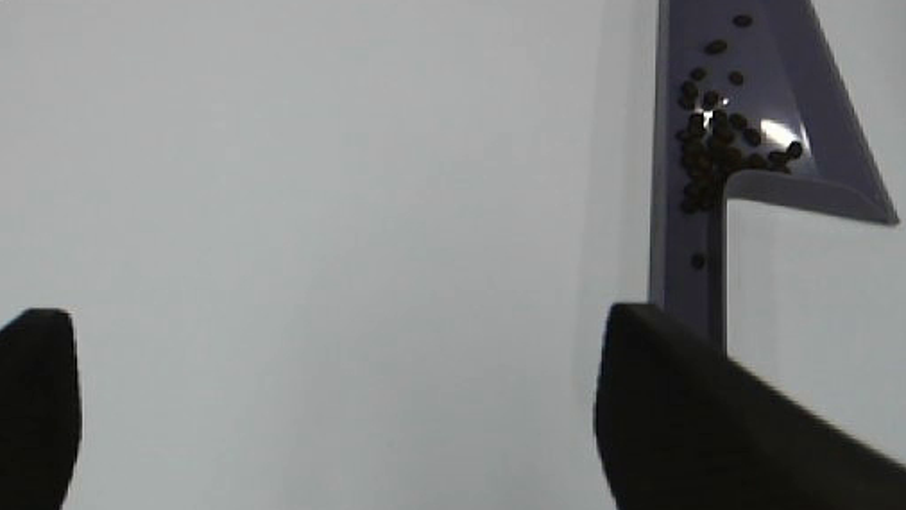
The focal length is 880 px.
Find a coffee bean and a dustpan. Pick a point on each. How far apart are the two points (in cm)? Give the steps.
Coffee bean: pixel (713, 144), depth ≈ 45.3 cm
Dustpan: pixel (770, 86), depth ≈ 47.7 cm
Gap in the image plane ≈ 5.1 cm
Depth gap = 47.7 - 45.3 = 2.4 cm
Straight-line distance = √(gap in the image plane² + depth gap²) = √(5.1² + 2.4²) = 5.6 cm
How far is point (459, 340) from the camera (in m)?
0.40
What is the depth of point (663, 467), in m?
0.10
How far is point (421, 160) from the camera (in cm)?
45.5
